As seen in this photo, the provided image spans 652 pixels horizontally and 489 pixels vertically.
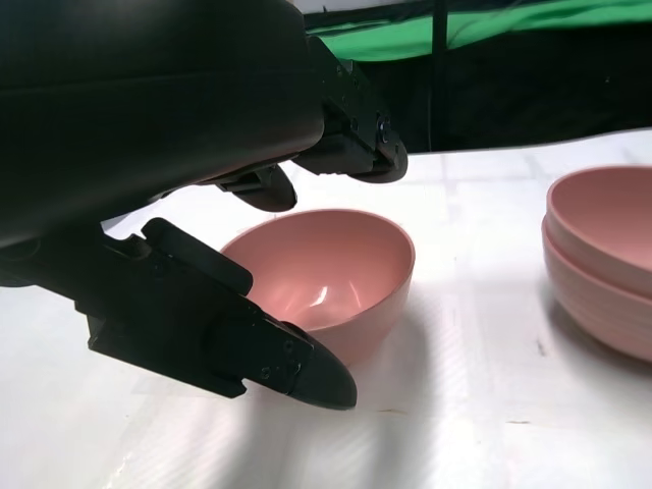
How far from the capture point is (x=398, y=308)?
202 millimetres

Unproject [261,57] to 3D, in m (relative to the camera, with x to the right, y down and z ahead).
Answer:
(-0.013, -0.036, 0.077)

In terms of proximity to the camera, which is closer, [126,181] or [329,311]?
[126,181]

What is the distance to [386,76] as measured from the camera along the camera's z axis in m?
0.718

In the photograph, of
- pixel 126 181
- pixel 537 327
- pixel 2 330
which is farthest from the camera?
pixel 2 330

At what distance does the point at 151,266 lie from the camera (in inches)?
3.34

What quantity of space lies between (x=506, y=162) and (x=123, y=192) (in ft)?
1.525

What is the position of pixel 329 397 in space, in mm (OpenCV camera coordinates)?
(-1, 42, 110)

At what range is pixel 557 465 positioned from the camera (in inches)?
6.68

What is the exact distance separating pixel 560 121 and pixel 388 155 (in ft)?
2.655

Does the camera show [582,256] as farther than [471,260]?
No

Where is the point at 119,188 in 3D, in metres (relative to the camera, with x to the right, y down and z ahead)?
(-0.034, -0.009, 0.064)

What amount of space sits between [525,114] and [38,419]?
86.3cm

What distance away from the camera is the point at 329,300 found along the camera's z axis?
0.265 m

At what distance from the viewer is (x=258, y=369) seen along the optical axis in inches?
3.98

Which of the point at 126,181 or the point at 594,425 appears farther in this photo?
the point at 594,425

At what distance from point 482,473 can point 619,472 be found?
0.180ft

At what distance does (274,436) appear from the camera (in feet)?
0.643

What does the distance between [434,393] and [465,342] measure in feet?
0.136

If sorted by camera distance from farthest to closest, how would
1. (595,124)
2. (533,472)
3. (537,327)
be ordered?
1. (595,124)
2. (537,327)
3. (533,472)

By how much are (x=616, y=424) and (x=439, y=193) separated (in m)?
0.266

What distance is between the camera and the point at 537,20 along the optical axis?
736 mm

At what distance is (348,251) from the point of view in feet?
0.853
